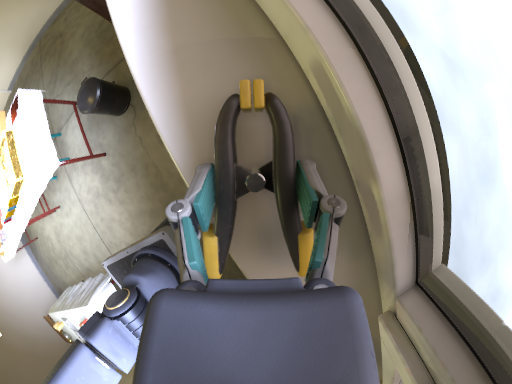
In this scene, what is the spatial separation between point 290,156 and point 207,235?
3.22 inches

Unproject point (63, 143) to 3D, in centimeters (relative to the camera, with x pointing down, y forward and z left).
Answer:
(-48.1, 124.2, 191.1)

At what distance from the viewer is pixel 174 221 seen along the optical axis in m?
0.10

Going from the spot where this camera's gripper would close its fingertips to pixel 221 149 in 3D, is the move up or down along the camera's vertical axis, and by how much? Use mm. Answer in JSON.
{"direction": "up", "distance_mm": 22}

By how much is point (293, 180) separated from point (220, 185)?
0.160ft

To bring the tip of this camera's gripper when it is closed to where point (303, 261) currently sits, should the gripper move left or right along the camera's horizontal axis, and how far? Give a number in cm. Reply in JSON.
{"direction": "right", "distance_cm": 3.7}

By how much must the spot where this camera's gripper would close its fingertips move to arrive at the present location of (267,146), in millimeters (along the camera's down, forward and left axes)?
(-34, 31, -10)

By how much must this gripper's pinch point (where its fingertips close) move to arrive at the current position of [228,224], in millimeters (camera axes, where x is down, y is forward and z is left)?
(29, 2, 19)

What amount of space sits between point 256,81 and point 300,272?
14.6cm

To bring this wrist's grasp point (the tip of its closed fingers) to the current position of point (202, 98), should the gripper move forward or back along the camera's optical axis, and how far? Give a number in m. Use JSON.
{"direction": "forward", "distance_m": 0.020}

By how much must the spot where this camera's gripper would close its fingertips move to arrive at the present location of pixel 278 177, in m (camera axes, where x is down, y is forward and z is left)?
(-0.004, -0.007, -0.015)

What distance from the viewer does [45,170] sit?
660 millimetres

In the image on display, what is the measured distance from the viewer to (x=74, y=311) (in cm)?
84.5

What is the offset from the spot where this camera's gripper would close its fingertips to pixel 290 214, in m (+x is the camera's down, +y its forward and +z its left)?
(0.021, -0.001, -0.024)

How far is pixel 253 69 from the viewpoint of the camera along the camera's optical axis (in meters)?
0.15

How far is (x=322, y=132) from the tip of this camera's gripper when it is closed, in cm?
8.1

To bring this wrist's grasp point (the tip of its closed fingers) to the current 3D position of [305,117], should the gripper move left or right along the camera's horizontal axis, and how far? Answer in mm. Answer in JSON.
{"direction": "right", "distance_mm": 43}

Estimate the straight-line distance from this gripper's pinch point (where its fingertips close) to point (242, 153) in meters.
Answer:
0.04

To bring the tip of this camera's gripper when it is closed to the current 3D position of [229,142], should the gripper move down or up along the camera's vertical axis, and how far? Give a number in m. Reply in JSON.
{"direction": "up", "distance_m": 0.026}

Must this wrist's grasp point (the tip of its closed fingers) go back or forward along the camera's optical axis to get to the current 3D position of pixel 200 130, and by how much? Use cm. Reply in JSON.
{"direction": "forward", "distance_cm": 2.8}
